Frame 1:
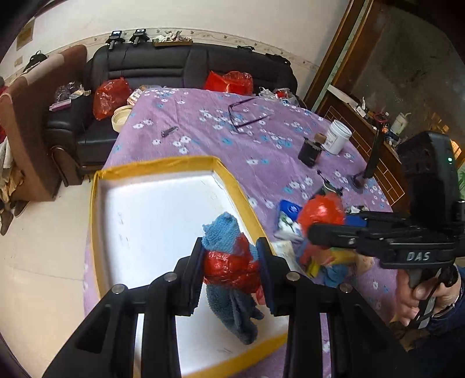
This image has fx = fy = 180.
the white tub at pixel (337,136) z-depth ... 51.9 cm.
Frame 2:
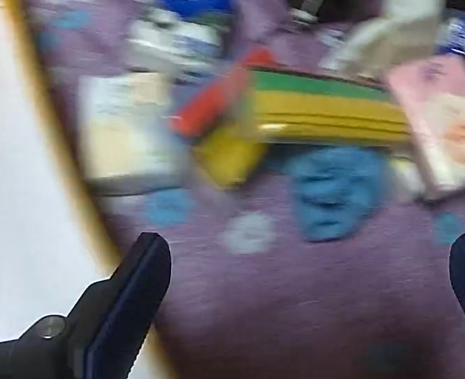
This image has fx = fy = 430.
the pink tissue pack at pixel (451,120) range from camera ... 21.1 cm.
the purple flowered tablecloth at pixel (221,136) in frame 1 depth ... 43.7 cm.
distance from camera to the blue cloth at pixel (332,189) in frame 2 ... 20.4 cm.
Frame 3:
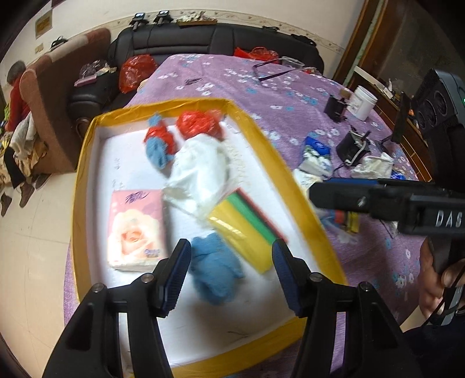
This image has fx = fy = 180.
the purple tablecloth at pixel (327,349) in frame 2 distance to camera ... 20.1 cm.
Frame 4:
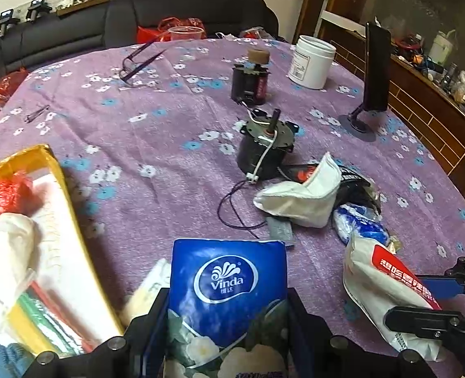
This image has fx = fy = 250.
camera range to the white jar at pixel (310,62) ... 46.7 cm.
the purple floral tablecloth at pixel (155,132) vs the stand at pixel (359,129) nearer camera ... The purple floral tablecloth.
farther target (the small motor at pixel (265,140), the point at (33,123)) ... The point at (33,123).
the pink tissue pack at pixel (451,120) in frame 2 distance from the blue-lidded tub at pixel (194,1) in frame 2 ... 17.1 cm.
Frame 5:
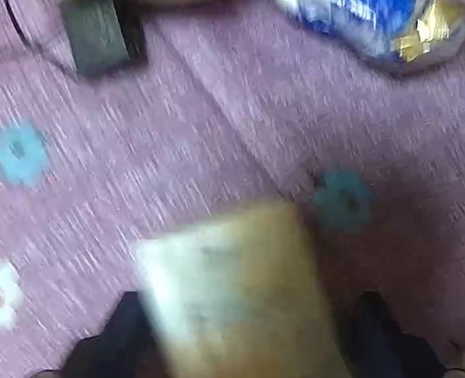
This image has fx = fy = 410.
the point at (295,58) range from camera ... 15.2 cm.
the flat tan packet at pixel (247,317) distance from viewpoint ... 11.0 cm.
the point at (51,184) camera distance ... 13.2 cm.
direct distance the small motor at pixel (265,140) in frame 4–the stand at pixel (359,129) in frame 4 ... 27.3 cm.
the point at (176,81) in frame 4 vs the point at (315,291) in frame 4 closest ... The point at (315,291) in frame 4.
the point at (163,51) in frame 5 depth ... 14.9 cm.
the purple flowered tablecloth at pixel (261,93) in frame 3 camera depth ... 38.7 cm.
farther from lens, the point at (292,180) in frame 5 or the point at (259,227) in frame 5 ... The point at (292,180) in frame 5.
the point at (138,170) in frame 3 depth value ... 20.0 cm.
